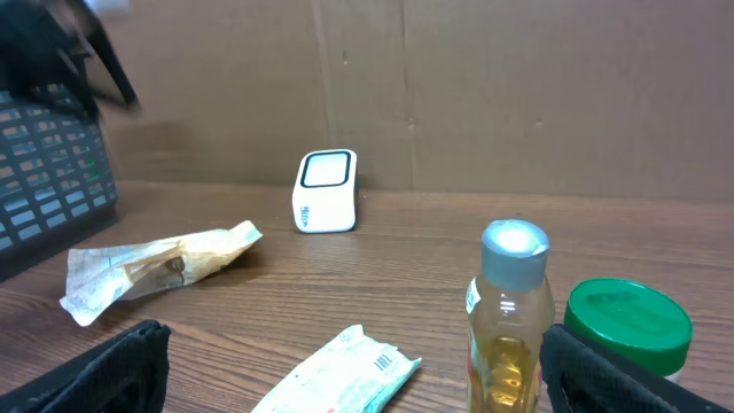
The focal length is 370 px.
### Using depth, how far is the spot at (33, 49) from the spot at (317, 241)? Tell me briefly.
Straight line: 0.348 metres.

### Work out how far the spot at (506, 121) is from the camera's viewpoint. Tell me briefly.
About 0.551 metres from the camera.

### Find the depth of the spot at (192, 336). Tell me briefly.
Looks like 0.374 metres.

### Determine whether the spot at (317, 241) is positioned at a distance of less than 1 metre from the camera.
Yes.

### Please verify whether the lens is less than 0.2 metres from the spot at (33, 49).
No.

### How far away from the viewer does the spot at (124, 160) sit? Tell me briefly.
Roughly 0.892 metres from the viewpoint.

